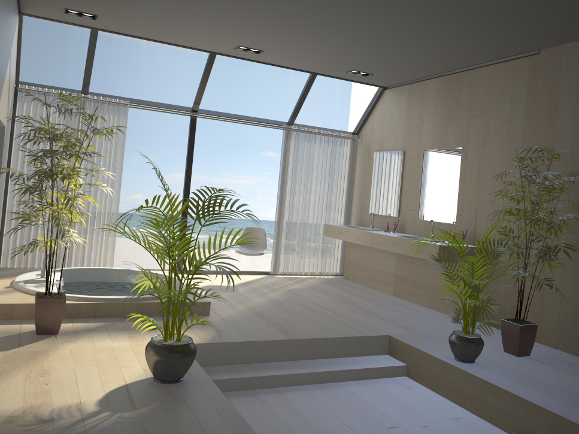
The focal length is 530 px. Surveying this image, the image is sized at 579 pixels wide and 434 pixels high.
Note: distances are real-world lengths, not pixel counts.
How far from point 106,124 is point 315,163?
286 centimetres

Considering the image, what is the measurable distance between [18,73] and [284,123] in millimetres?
3348

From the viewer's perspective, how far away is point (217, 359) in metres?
4.05

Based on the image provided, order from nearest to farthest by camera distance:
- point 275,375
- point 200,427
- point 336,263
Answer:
point 200,427 < point 275,375 < point 336,263

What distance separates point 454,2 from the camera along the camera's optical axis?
4001 mm

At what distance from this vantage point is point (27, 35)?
1462 centimetres

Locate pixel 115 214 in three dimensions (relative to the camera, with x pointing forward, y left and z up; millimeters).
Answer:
(6428, 2100, 32)

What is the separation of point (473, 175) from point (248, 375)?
131 inches

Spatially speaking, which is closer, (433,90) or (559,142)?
(559,142)

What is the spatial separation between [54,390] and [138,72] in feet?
48.8

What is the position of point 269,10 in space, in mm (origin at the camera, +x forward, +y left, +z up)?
(4573, 180, 1823)

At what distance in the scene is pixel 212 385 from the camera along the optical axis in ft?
10.4

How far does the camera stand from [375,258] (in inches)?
278

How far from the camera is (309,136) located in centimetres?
747

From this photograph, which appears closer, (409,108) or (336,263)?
(409,108)

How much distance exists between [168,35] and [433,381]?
4306 millimetres

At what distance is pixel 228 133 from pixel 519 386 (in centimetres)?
1466

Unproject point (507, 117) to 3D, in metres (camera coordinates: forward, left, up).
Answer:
(5.33, -2.22, 1.01)

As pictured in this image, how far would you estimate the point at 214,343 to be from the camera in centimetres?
403

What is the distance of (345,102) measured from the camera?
1782 centimetres

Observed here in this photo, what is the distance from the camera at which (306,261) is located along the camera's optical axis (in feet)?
24.9

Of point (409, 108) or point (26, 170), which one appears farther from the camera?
point (409, 108)

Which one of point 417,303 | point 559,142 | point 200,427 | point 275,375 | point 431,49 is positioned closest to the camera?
point 200,427
